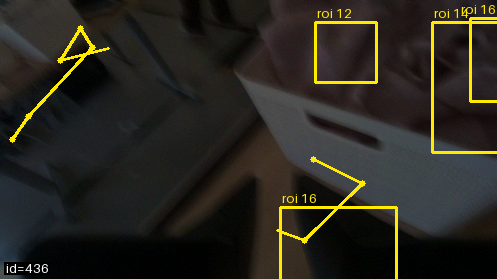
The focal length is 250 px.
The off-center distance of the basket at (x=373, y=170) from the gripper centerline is 0.128 meters to the right.
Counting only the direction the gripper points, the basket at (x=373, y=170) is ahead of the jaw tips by 0.159 meters.
